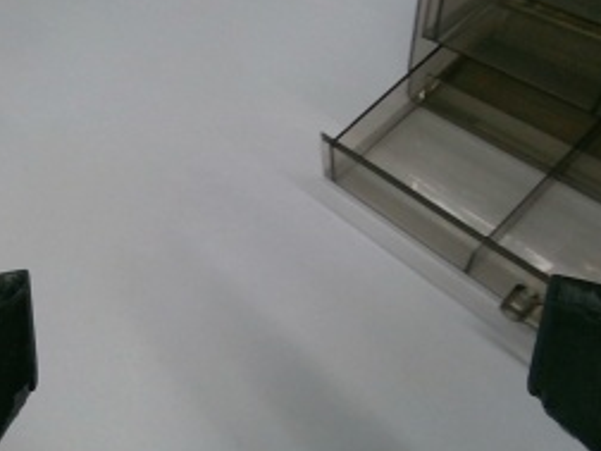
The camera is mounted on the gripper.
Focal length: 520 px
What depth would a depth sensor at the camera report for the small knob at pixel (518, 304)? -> 7.6 inches.
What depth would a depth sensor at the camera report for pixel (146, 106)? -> 11.5 inches.
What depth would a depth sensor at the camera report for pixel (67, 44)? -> 13.1 inches.
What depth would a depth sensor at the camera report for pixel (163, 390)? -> 7.8 inches.
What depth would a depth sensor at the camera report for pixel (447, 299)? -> 8.4 inches.
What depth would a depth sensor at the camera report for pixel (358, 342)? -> 8.1 inches.
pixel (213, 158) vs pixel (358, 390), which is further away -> Pixel (213, 158).
